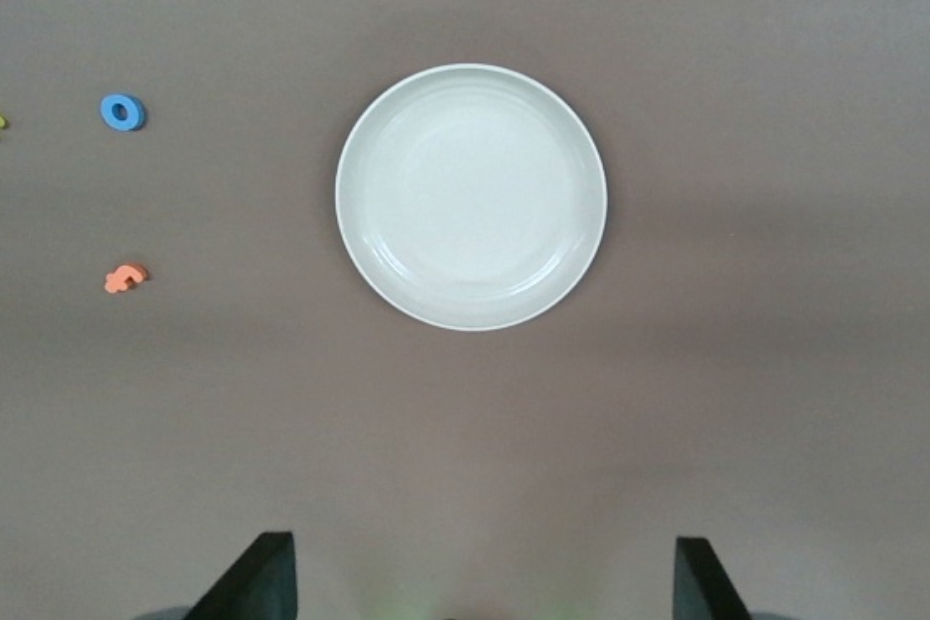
### Teleop here, how wide is the beige plate so I can set the jaws?
0.197 metres

